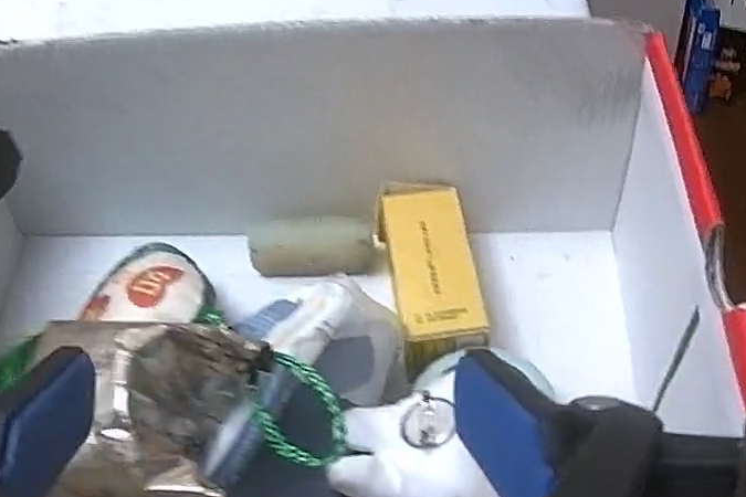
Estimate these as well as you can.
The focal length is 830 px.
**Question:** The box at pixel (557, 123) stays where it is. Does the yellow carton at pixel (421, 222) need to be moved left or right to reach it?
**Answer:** right

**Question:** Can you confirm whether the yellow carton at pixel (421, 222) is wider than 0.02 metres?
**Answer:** yes

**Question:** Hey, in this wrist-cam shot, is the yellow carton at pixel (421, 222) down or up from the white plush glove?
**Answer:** up

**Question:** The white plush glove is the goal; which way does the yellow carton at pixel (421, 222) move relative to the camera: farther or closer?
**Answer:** closer

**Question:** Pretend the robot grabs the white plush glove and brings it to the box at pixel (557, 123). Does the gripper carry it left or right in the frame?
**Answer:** right

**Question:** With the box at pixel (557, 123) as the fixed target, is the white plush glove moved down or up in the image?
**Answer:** up

